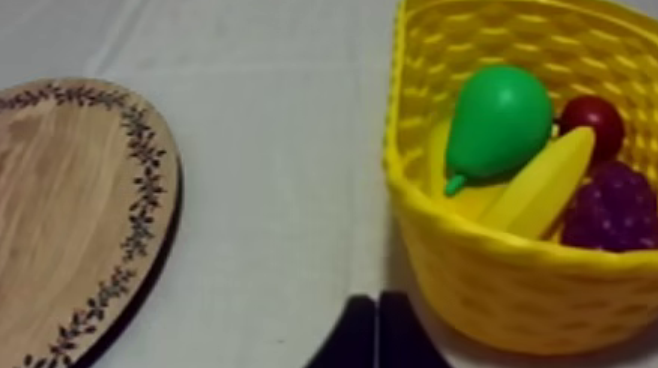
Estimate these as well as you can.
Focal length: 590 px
Which of these is closer to the viewer: the banana at pixel (540, 182) or the yellow basket at pixel (562, 257)? The yellow basket is in front.
Would you say the surface at (173, 36) or the surface at (307, 299) is farther from the camera? the surface at (173, 36)
How far off is the small red fruit at pixel (594, 123) from whoever took this picture (centimeters)? About 34.2 cm from the camera.
If I'm looking through this camera, how far away is the pear at pixel (498, 119) (centimeters)? Looks like 33.3 cm.
What's the as-the-crow-flies distance from the banana at pixel (540, 182) to the yellow basket at pixel (562, 257) (centimeters)? roughly 13.3 cm
